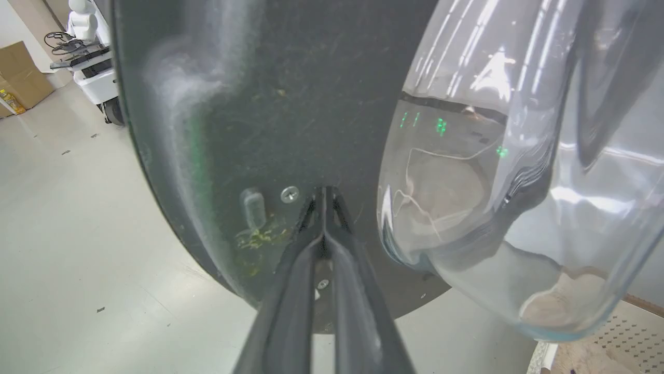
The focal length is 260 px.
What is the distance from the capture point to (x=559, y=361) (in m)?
0.345

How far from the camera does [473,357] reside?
1.510 feet

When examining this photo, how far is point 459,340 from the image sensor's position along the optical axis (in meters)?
0.483

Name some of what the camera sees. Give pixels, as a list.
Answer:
- glass bowl (518, 182)

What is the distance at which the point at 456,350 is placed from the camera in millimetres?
473

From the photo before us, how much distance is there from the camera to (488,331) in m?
0.486
